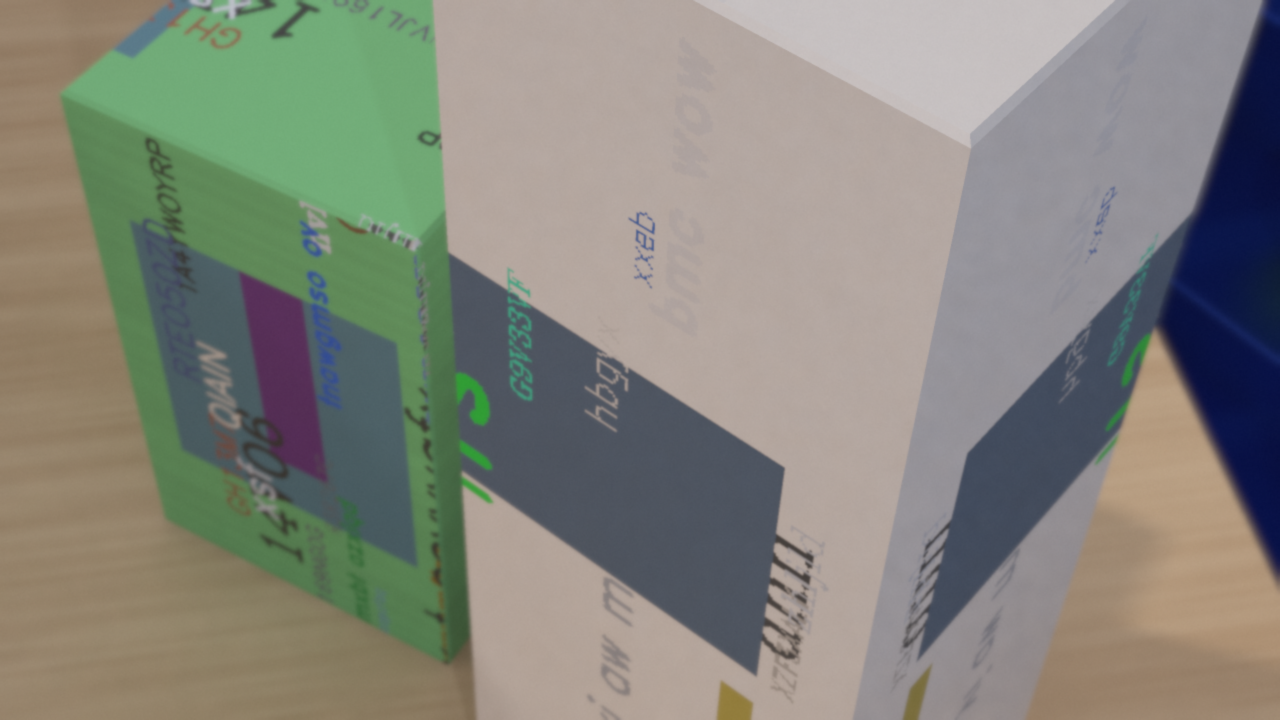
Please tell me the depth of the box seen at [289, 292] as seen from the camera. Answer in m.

0.311 m

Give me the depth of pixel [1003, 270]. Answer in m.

0.211 m

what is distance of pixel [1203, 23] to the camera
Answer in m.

0.224 m

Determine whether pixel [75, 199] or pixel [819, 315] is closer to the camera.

pixel [819, 315]

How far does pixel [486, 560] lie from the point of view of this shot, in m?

0.303 m

